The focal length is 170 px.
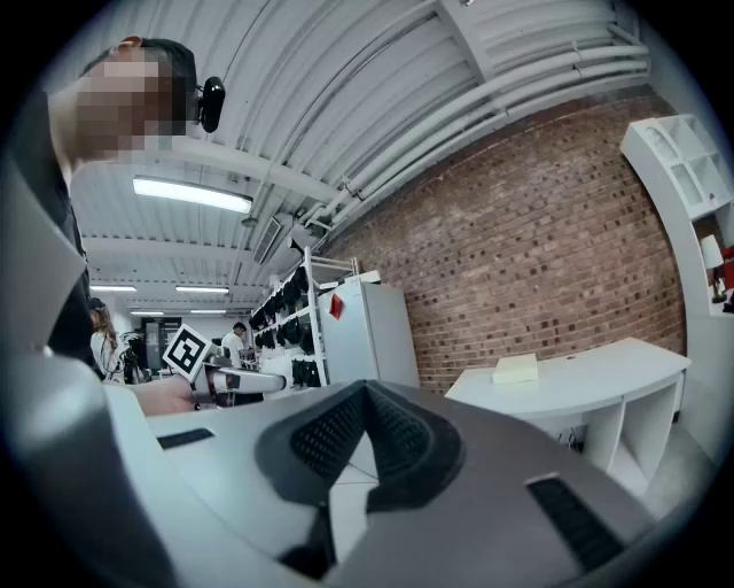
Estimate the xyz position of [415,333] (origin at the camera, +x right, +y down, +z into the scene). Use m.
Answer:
(0.415, 0.350, 1.480)

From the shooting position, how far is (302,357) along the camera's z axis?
4.828ft

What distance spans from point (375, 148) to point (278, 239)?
5.828 feet

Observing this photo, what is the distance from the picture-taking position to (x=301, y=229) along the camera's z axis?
2.104m

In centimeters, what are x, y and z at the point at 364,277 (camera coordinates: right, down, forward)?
(-3.4, -12.3, 125.5)

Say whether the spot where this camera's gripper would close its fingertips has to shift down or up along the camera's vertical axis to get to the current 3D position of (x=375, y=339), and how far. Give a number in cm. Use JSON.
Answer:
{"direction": "down", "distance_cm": 23.9}

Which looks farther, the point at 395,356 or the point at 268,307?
the point at 268,307

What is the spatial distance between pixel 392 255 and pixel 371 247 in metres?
0.331

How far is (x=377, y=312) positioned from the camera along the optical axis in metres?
1.177

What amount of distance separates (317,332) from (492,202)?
1.727 meters

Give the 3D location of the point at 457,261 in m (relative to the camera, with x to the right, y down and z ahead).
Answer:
(0.691, -0.258, 1.256)

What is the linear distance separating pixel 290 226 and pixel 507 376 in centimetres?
263.3

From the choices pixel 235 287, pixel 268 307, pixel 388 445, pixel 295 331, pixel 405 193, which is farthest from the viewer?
pixel 235 287

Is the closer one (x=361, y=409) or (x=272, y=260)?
(x=361, y=409)

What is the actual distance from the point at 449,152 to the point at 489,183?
1.740 feet

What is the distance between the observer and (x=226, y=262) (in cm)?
295.8

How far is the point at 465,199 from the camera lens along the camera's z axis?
1206mm

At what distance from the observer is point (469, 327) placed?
3.832 ft

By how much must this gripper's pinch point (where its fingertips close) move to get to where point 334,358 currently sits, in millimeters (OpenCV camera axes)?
(-259, 445, 1163)

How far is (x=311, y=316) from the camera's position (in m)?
1.405

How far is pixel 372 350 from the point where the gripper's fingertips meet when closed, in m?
0.980

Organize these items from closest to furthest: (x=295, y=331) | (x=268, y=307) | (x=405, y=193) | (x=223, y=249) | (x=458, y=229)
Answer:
(x=458, y=229) → (x=295, y=331) → (x=405, y=193) → (x=268, y=307) → (x=223, y=249)

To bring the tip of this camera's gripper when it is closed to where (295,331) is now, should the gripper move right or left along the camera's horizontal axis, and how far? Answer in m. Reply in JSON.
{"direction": "left", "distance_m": 0.659}

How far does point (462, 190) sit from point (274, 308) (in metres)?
2.383

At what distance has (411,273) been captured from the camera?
154.2 cm

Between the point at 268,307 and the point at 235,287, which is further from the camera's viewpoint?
the point at 235,287

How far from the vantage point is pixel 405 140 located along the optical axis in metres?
1.115
